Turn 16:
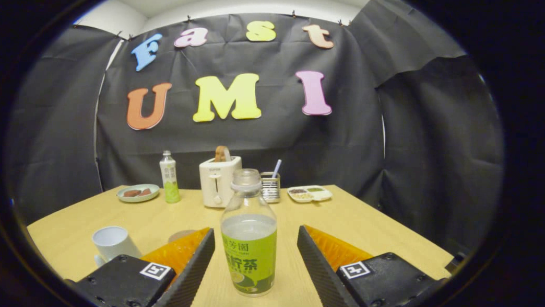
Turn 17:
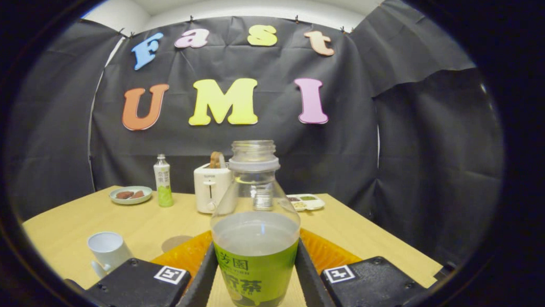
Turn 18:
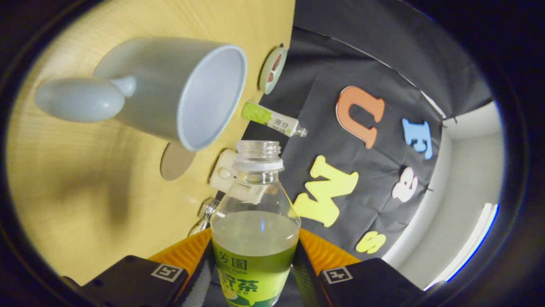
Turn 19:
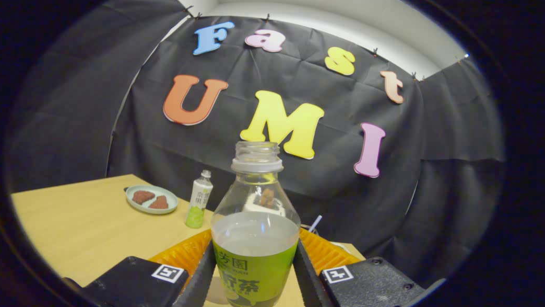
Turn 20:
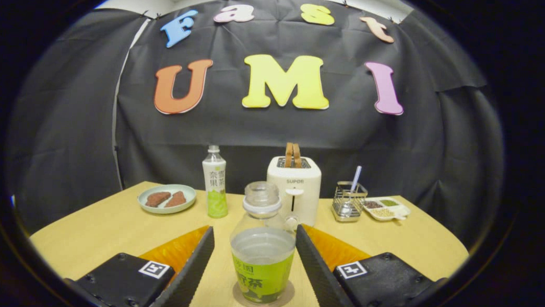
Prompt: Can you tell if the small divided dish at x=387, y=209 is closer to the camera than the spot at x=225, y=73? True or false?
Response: true

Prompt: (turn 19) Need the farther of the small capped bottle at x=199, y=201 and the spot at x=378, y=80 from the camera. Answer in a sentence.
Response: Comparing how far the small capped bottle at x=199, y=201 and the spot at x=378, y=80 are from the camera, the farther is the spot at x=378, y=80.

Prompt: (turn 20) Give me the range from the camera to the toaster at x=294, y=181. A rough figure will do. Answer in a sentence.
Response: The estimated depth of the toaster at x=294, y=181 from the camera is 379 mm.

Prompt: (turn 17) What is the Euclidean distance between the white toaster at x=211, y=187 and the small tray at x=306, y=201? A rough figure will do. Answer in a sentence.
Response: A straight line from the white toaster at x=211, y=187 to the small tray at x=306, y=201 would be 346 mm long.

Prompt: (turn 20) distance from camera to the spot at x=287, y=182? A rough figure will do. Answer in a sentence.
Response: The distance from the camera to the spot at x=287, y=182 comes out to 380 mm.

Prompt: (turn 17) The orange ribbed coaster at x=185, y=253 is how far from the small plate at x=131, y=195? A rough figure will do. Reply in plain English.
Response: Straight-line distance, the small plate at x=131, y=195 to the orange ribbed coaster at x=185, y=253: 702 mm.

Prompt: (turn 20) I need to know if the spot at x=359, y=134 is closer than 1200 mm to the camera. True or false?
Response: true

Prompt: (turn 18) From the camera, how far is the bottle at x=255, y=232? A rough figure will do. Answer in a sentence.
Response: The depth of the bottle at x=255, y=232 is 91 mm.

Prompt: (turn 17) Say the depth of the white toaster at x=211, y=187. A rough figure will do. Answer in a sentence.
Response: The white toaster at x=211, y=187 is at a depth of 503 mm.

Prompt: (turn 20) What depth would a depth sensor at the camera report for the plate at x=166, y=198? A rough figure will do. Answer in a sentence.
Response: The depth of the plate at x=166, y=198 is 489 mm.

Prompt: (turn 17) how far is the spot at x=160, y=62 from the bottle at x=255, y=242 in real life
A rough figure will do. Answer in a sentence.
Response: The 3D distance between the bottle at x=255, y=242 and the spot at x=160, y=62 comes to 1198 mm.

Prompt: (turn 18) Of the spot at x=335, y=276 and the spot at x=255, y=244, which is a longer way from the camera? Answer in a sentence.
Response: Comparing the spot at x=255, y=244 and the spot at x=335, y=276, the more distant object is the spot at x=255, y=244.

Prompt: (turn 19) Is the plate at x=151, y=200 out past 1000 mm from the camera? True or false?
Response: false

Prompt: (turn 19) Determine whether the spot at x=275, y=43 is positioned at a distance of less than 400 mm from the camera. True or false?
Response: false

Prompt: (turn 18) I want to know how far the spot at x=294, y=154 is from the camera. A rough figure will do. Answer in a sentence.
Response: The distance from the camera to the spot at x=294, y=154 is 765 mm.

